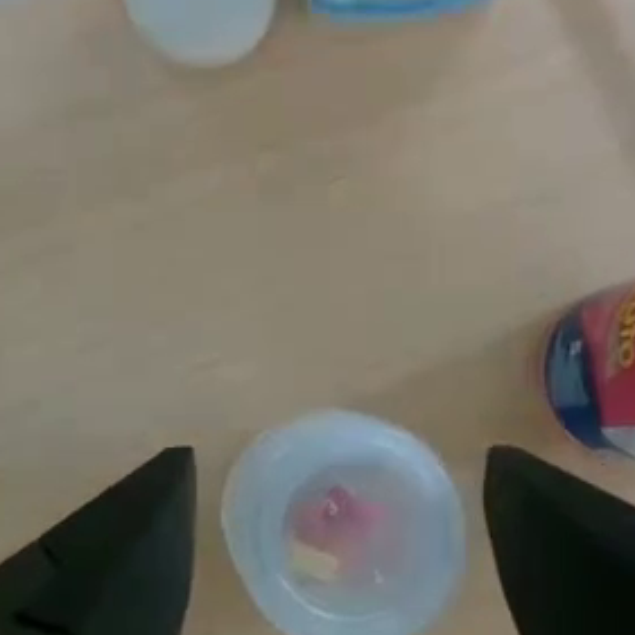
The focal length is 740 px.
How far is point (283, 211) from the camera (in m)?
0.163
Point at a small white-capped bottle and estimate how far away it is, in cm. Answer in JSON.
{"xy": [199, 1], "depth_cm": 13.9}
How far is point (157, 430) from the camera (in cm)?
15.6
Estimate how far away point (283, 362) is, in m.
0.160
